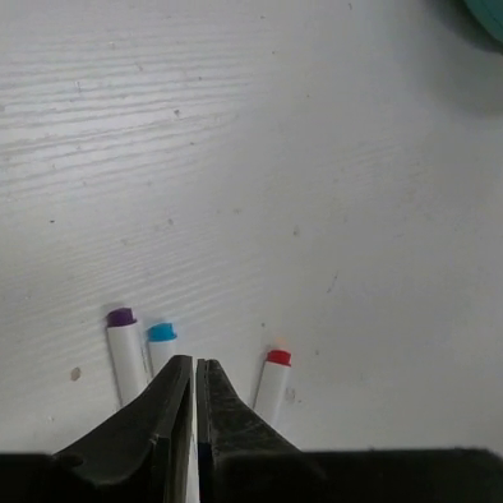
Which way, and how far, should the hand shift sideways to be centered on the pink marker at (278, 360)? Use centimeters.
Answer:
3.8 centimeters to the right or so.
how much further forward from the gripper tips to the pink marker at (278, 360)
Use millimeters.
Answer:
Approx. 54 millimeters.
